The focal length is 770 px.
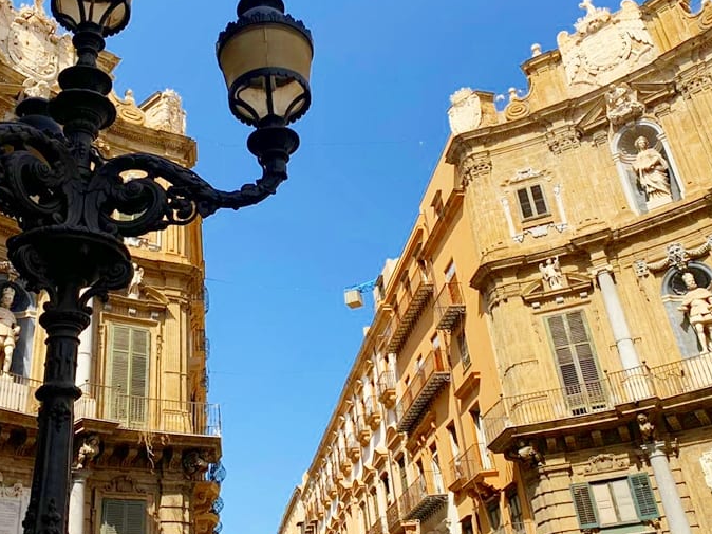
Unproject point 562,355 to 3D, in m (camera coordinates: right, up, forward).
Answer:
(5.58, -2.38, 21.33)

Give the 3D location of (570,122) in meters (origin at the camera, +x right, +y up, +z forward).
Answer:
(6.47, 4.38, 23.27)

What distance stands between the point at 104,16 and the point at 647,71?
2043 centimetres

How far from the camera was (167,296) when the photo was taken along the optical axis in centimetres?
1915

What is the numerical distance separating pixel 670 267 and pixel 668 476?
542 cm

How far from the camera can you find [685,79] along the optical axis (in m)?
21.8

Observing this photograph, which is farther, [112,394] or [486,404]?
[486,404]

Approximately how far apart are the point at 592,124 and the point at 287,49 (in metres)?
19.3

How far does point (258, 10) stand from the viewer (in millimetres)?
5432

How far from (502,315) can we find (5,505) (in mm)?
13477

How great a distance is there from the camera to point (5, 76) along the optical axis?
1841 cm

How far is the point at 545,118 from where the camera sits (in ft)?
77.1

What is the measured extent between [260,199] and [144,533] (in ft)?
43.4

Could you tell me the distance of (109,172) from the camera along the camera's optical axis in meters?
4.62

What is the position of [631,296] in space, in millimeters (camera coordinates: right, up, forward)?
(7392, -770, 21182)

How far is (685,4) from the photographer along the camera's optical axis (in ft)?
75.2

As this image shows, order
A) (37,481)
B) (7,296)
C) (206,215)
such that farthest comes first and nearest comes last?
(7,296) > (206,215) > (37,481)

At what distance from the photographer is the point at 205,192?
5105mm

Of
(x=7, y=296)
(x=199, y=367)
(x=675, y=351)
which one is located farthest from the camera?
(x=199, y=367)

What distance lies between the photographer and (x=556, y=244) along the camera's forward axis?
2220cm

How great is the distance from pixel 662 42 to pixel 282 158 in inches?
811

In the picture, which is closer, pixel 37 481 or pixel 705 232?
pixel 37 481
